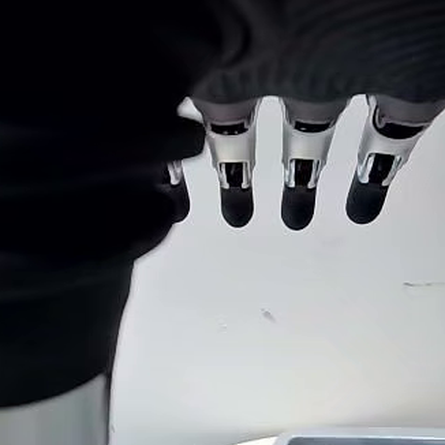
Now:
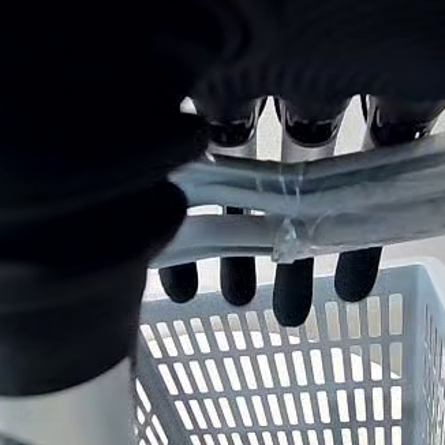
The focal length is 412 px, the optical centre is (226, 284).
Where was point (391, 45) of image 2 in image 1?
on the gripper
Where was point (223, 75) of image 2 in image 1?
on the gripper
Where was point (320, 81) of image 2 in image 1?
on the gripper
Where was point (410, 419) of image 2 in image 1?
out of view
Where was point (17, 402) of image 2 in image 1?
on the gripper
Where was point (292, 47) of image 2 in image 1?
on the gripper
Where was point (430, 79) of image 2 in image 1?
on the gripper
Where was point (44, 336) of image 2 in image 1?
on the gripper
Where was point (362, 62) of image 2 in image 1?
on the gripper
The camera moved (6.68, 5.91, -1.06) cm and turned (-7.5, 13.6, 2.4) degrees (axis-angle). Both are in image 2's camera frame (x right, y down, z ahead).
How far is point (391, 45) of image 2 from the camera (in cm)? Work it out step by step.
Match in image 1: it moves with the camera, so can't triangulate
Estimated depth ≈ 6.2 cm
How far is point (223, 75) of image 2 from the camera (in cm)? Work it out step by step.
Match in image 1: it moves with the camera, so can't triangulate
Estimated depth ≈ 6.9 cm
